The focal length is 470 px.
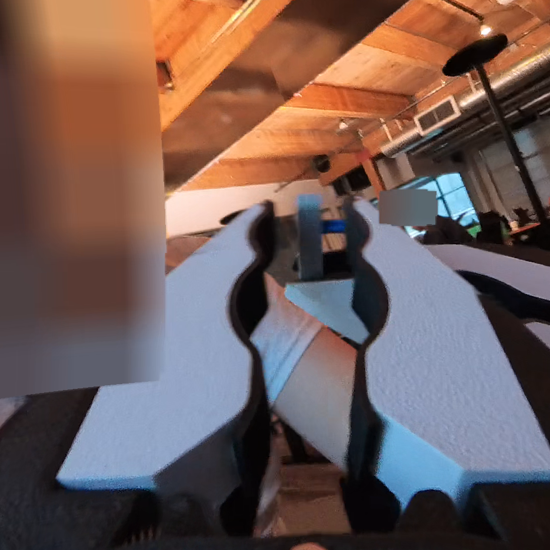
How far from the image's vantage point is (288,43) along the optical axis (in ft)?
12.65

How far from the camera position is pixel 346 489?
0.32 m

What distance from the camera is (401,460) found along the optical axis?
0.226ft

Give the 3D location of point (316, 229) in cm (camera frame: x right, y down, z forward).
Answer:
(1.3, -1.4, 14.1)

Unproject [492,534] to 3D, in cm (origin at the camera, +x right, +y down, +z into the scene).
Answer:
(2.7, 3.2, 5.8)

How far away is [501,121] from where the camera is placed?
2760mm

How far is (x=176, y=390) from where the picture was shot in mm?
79

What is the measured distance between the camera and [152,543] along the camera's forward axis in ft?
0.18

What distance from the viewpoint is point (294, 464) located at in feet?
9.50

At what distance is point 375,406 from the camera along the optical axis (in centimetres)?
7.3

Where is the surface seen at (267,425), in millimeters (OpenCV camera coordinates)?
(-1, 25, 83)

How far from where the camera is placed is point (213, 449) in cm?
7.0
